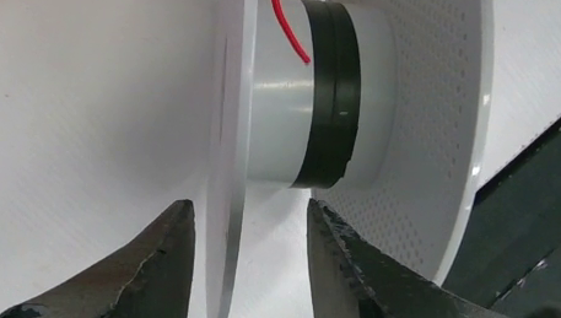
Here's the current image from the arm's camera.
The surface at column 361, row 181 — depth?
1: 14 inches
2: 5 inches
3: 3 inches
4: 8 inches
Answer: 4
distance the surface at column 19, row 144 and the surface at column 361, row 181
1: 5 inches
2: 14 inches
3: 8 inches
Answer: 3
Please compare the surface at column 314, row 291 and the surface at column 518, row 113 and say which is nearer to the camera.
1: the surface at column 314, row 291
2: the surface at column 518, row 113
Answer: 1
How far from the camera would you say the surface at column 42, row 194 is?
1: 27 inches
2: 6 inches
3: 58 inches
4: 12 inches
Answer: 4
